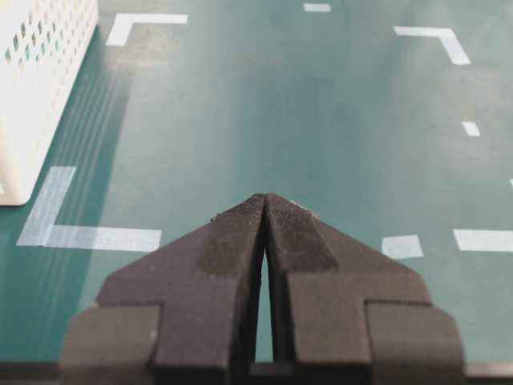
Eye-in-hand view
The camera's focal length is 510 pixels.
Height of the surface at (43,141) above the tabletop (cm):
1.6
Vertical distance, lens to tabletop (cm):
26.8
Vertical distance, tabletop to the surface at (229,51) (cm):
0.0
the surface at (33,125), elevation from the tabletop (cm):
4.1
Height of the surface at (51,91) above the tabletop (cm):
3.7
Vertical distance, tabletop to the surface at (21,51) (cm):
9.6
